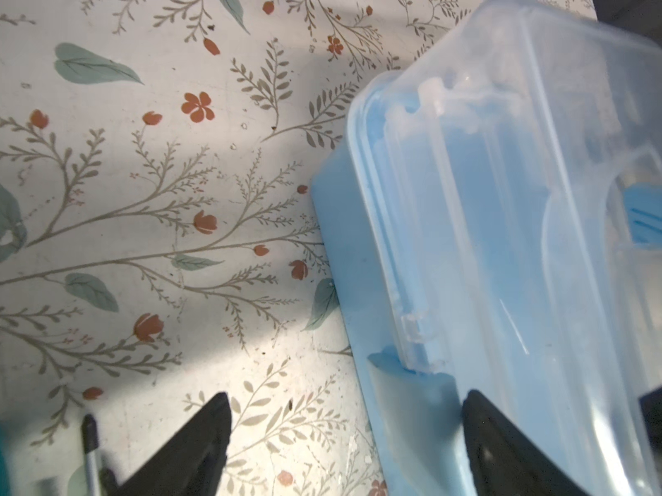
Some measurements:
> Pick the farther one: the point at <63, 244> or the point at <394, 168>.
The point at <63, 244>.
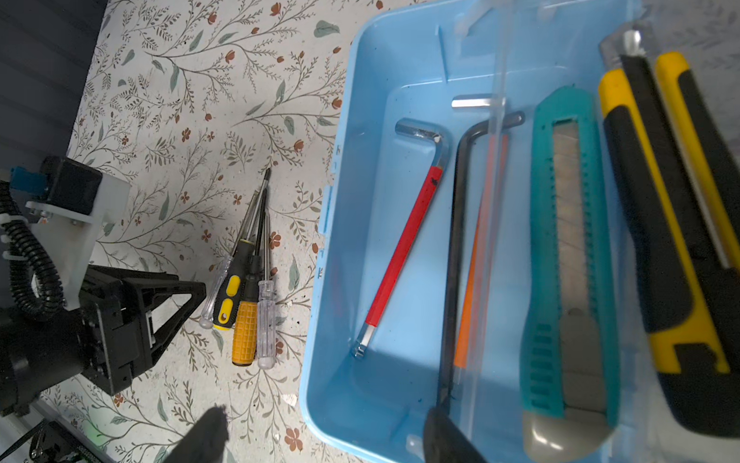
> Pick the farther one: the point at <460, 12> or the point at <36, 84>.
The point at <36, 84>.
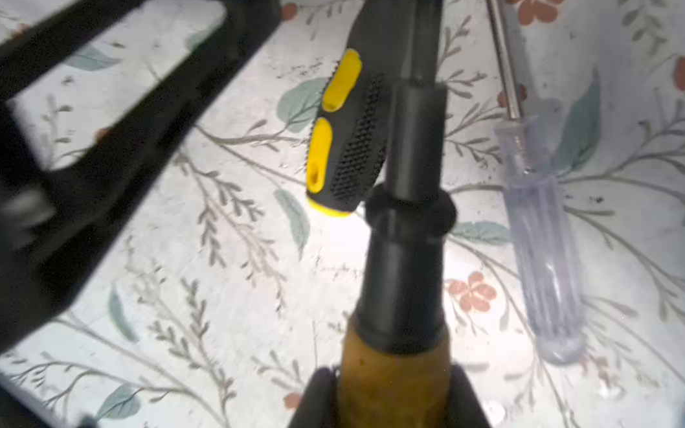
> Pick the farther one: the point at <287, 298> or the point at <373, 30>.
The point at <287, 298>.
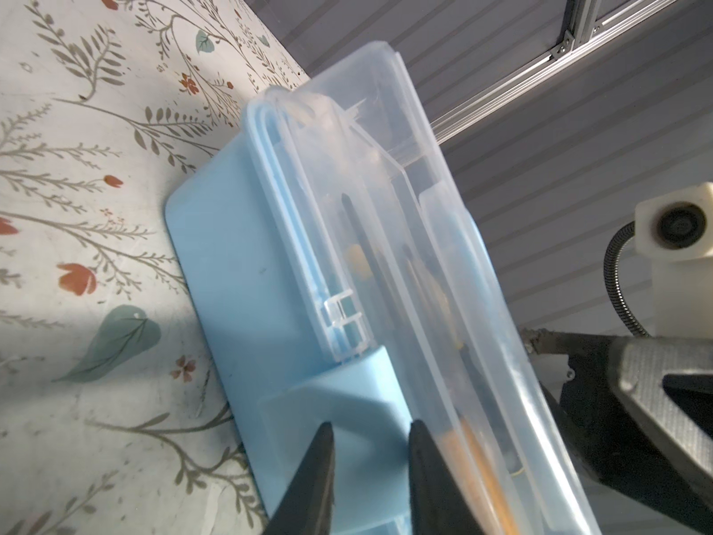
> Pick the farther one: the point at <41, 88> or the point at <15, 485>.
The point at <41, 88>.
